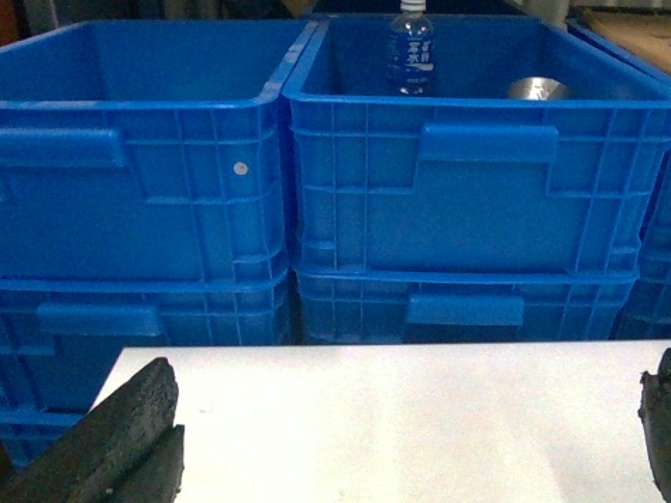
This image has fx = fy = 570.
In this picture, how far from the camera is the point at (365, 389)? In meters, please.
0.455 meters
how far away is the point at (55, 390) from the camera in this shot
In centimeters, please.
56.4 centimeters
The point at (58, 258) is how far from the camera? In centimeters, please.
48.1 centimeters
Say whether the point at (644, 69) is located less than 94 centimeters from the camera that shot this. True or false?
true
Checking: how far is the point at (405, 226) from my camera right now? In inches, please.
19.0 inches
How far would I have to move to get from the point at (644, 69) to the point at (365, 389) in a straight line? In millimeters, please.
396 millimeters
